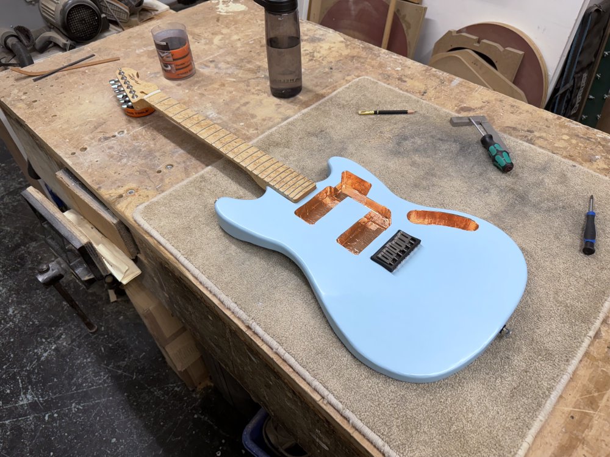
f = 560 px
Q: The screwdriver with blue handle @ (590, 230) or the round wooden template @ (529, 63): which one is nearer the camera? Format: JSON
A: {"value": "screwdriver with blue handle"}
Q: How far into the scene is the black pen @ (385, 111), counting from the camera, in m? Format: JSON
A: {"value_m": 1.36}
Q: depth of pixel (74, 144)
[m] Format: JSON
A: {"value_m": 1.33}
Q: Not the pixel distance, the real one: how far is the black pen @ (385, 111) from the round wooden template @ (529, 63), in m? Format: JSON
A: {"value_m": 0.87}
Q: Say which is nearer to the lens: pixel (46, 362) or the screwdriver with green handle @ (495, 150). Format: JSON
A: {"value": "screwdriver with green handle @ (495, 150)"}
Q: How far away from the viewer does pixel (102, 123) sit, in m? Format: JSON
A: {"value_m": 1.38}
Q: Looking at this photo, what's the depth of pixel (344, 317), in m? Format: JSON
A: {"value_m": 0.94}
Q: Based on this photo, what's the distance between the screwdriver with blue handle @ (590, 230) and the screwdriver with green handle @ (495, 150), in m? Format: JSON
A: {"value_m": 0.27}
